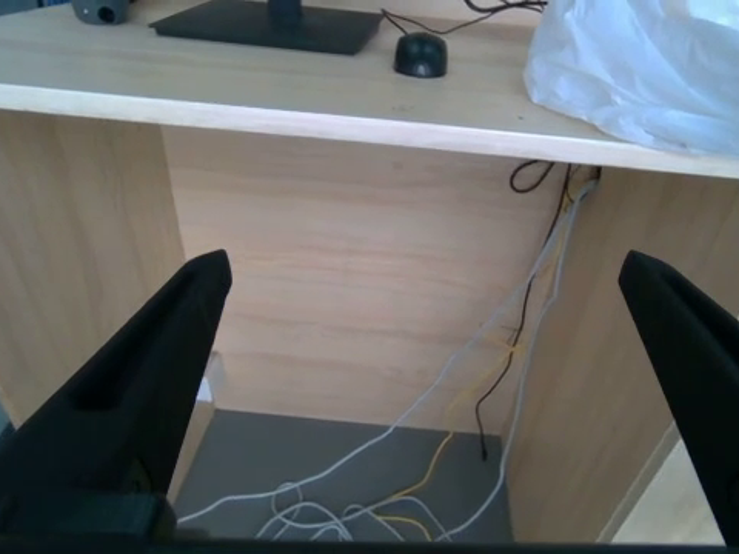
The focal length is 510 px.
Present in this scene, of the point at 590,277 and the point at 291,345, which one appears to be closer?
the point at 590,277

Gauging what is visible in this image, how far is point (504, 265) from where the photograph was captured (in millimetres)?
1012

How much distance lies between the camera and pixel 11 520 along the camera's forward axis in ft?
0.207

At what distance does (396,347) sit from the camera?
3.806 ft

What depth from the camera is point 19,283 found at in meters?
0.648

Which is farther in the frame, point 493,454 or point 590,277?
point 493,454

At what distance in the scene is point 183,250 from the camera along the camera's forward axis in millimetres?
1066

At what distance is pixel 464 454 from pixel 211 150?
90.4cm

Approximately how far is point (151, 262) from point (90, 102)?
25.10 inches

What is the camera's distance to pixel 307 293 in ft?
3.621

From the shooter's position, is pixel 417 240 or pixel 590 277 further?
pixel 417 240

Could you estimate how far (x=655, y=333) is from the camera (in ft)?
0.367

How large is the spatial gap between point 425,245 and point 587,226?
309mm

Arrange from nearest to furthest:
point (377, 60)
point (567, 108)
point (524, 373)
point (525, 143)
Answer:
point (525, 143)
point (567, 108)
point (377, 60)
point (524, 373)

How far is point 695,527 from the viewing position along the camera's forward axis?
63.8 cm

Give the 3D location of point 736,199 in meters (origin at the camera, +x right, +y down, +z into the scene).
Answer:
(0.373, -0.079, 0.493)

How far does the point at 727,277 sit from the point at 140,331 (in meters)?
0.567

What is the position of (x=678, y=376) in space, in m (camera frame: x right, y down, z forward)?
(0.065, 0.021, 0.102)

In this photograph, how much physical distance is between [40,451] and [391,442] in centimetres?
124.5

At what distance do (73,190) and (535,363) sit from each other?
2.948 feet

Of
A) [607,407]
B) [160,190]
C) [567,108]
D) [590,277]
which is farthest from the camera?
[160,190]

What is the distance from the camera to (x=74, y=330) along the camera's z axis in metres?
0.762

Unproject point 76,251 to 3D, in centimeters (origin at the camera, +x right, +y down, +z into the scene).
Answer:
(-42.9, -3.7, 74.5)
